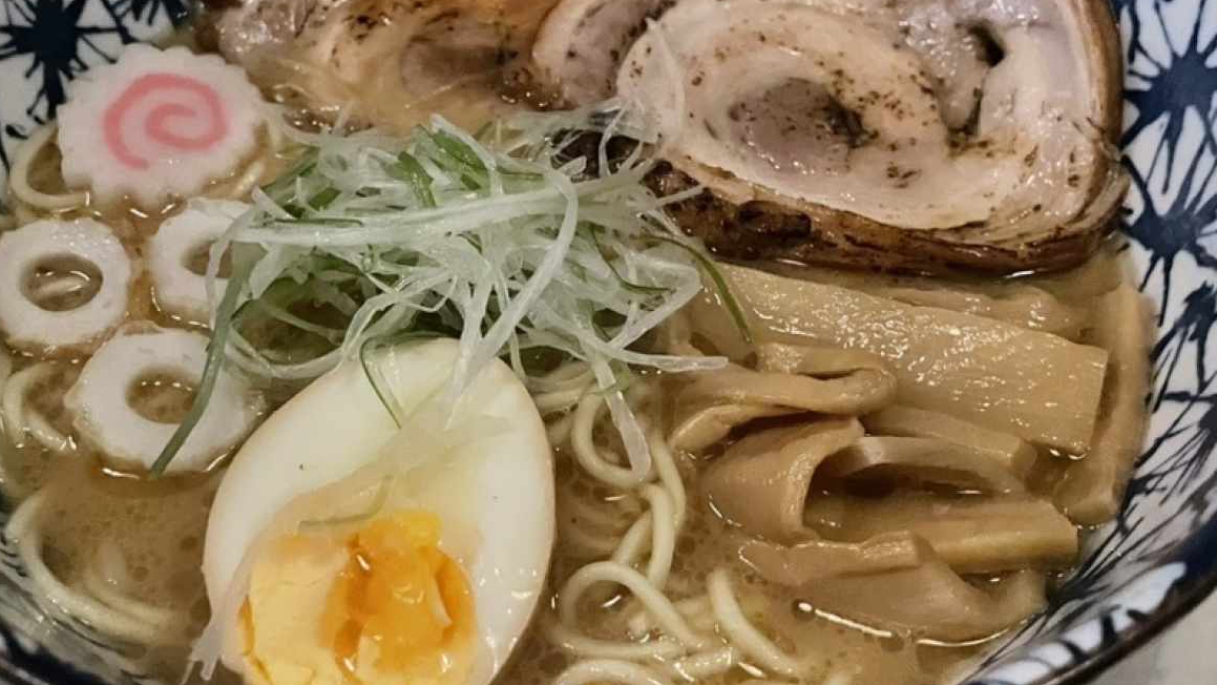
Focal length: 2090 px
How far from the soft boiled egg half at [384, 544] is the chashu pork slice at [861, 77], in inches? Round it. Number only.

5

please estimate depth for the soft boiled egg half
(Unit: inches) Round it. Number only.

11

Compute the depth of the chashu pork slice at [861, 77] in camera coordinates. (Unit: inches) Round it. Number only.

14

